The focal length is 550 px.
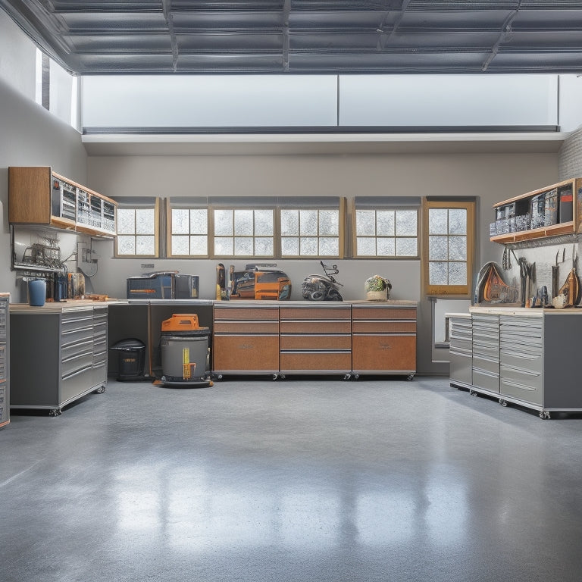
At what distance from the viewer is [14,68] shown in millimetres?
5648

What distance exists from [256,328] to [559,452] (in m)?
4.08

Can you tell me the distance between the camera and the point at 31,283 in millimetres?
4988

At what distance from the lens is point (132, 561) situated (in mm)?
2174

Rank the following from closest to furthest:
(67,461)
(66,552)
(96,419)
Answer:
(66,552) → (67,461) → (96,419)

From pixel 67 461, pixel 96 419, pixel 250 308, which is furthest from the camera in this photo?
pixel 250 308

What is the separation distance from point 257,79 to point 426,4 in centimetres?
411

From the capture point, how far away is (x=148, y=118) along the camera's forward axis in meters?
7.55

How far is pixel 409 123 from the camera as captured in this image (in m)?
7.50

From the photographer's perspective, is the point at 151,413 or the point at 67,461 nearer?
the point at 67,461

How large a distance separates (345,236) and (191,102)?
2.83 meters

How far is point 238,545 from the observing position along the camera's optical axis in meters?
2.32

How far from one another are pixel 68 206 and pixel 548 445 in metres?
5.13

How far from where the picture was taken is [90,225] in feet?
21.3

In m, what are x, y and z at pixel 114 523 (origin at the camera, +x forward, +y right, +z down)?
(2.56, -0.83, 1.09)

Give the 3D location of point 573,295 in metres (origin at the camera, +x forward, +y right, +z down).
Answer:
(5.62, 2.91, 0.04)

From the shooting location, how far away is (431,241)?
7.80m

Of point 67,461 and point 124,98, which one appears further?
point 124,98

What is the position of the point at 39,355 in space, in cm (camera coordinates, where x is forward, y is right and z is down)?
(486, -224, 57)

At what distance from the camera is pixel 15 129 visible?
5.59 meters

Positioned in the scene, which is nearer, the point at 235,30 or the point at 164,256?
the point at 235,30

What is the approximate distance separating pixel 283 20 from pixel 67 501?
3474 mm

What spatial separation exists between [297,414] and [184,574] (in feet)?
9.68
